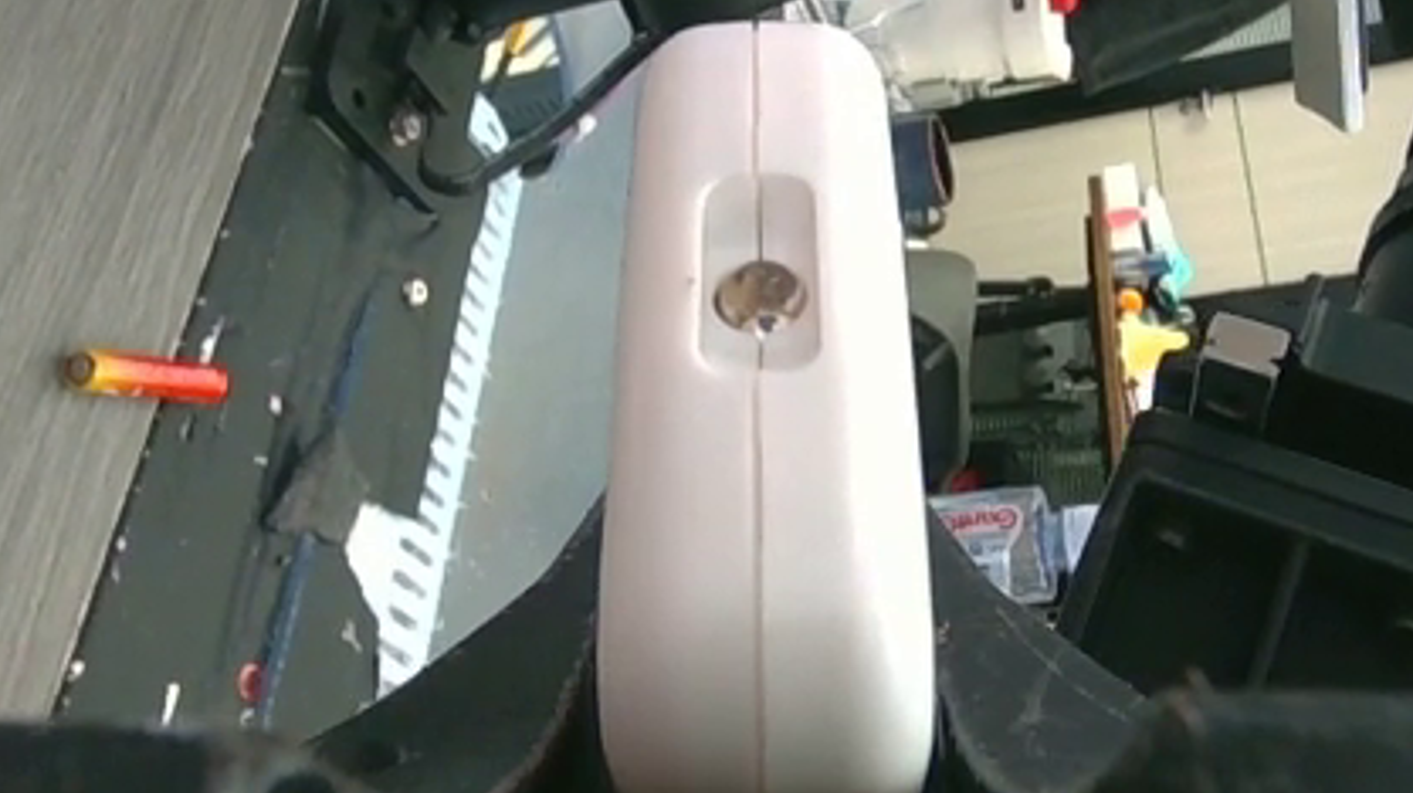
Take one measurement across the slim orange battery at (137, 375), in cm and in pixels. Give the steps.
True size ≈ 4.2 cm
Edges: (62, 368), (227, 385)
Size in pixels = sqrt((227 - 62)^2 + (385 - 368)^2) = 166 px
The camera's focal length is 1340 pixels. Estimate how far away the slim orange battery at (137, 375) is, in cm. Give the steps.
Distance = focal length * true size / size in pixels = 1340 * 4.2 / 166 = 33.9 cm
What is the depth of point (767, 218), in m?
0.081
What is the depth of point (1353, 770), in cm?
3.3
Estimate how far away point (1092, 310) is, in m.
3.041
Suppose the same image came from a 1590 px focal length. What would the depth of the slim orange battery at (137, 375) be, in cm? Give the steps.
Distance = focal length * true size / size in pixels = 1590 * 4.2 / 166 = 40.2 cm
